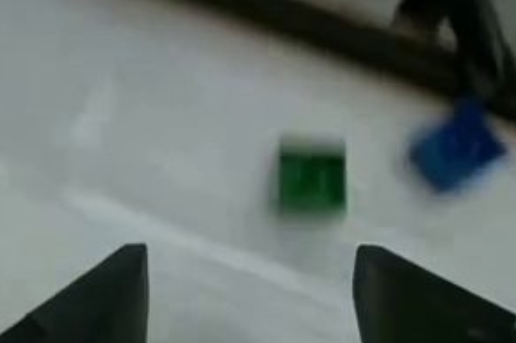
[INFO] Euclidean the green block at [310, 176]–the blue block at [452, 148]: 7 cm.
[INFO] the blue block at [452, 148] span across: 4 cm.
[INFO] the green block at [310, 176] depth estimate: 28 cm.
